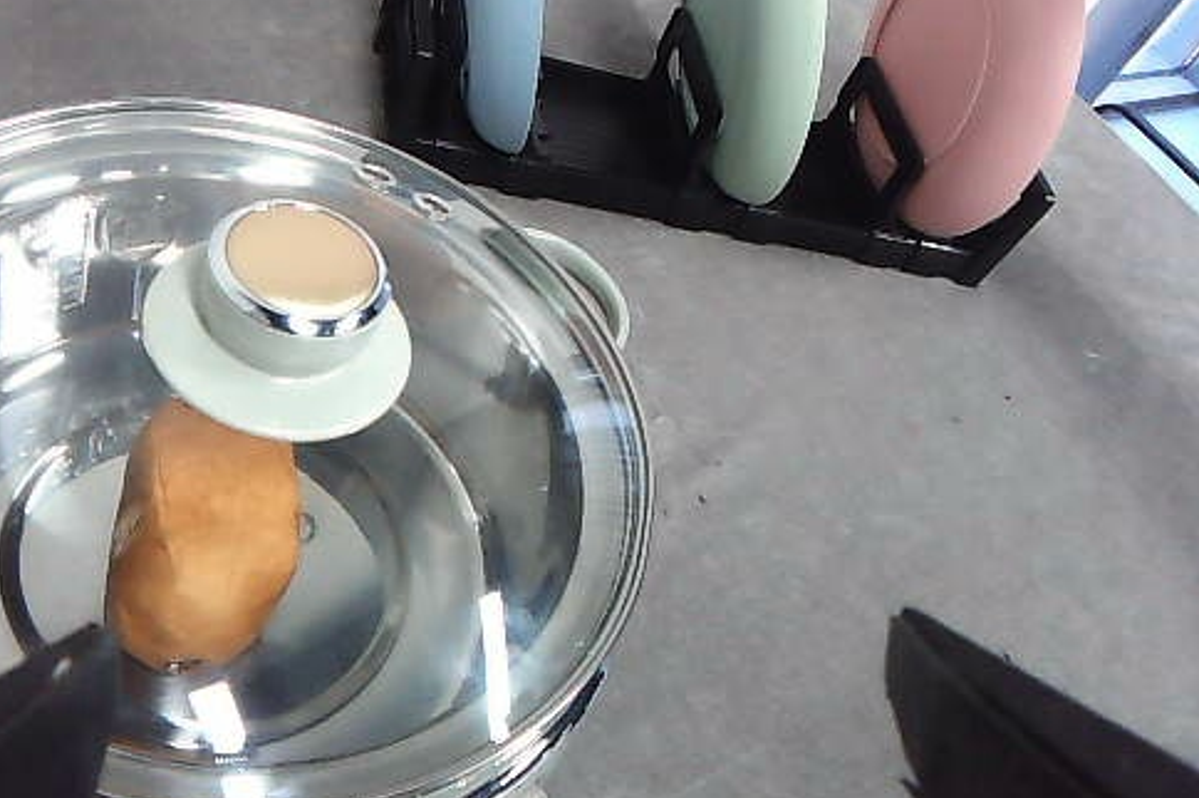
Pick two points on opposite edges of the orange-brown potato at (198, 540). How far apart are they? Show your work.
True size ≈ 5.5 cm
Opposite edges: (118, 524), (295, 560)
Size in the image = √((295 − 118)² + (560 − 524)²) = 181 px
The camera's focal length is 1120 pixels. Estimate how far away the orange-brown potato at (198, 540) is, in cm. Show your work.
Distance = focal length × true size / size in the image = 1120 × 5.5 / 181 = 34.0 cm
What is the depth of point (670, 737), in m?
0.461
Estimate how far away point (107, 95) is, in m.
0.589
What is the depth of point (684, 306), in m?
0.641
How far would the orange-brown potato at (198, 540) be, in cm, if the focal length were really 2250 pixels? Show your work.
Distance = focal length × true size / size in the image = 2250 × 5.5 / 181 = 68.4 cm
